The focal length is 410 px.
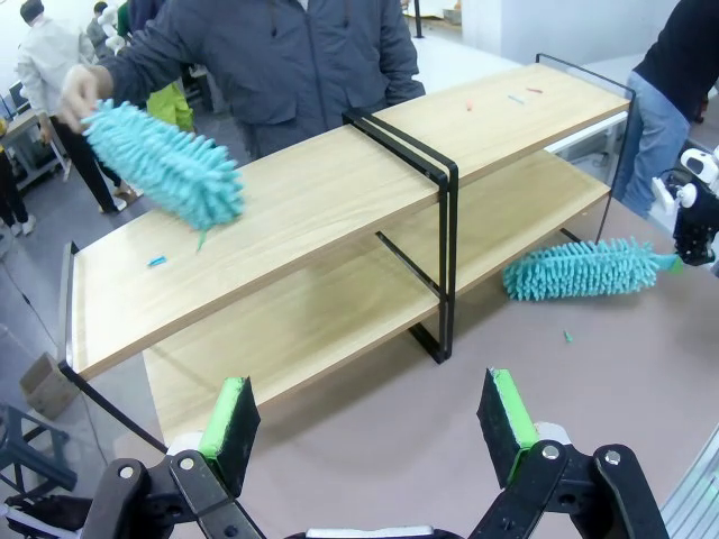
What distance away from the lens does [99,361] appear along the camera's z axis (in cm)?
31.3

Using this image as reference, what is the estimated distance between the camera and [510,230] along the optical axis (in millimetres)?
598

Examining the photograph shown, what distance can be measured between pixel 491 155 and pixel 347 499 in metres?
0.486

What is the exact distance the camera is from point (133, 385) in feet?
4.831

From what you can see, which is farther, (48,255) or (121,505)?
(48,255)

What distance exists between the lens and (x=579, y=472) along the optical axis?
0.087 meters

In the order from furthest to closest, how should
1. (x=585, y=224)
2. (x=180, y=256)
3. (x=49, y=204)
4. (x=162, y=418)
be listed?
(x=49, y=204) → (x=585, y=224) → (x=162, y=418) → (x=180, y=256)

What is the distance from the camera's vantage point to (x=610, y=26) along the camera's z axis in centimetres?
175.5

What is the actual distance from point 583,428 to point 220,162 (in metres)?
0.614

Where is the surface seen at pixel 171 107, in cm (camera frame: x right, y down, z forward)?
(-118.4, -105.9, 223.1)

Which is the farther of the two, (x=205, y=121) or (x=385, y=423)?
(x=205, y=121)

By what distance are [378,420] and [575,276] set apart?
40.6 cm

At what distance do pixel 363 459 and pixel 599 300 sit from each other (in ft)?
1.669

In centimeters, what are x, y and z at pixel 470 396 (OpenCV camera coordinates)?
(17.1, 18.8, 59.6)

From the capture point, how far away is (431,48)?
1.682 meters

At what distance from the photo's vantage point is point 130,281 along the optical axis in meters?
0.376

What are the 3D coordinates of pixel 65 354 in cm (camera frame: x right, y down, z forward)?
(-27.1, 7.3, 30.3)

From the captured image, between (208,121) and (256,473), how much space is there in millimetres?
3087

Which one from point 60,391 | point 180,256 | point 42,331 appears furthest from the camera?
point 42,331

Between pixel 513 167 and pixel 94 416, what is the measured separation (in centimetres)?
179.8

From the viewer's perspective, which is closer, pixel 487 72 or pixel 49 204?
pixel 487 72

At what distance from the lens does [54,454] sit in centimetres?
126.0

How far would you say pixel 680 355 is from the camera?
0.564m
